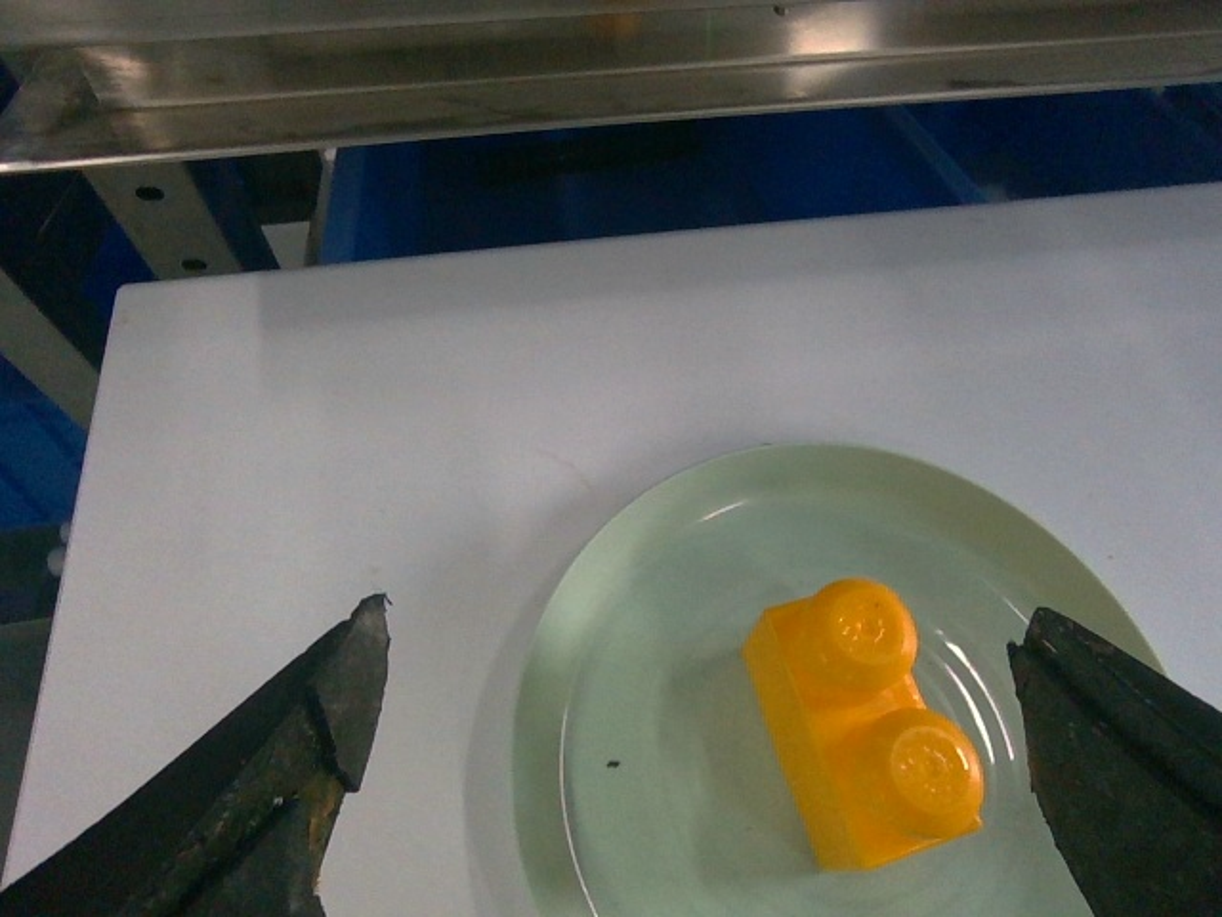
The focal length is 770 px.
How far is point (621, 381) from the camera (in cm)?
27.5
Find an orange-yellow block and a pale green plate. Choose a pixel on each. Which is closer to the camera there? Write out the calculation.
Orange-yellow block: at (884, 774), depth ~ 16.1 cm
Pale green plate: at (652, 797), depth ~ 20.4 cm
Comparison: 16.1 < 20.4
Answer: orange-yellow block
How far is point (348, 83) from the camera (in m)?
0.224
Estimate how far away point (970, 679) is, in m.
0.225
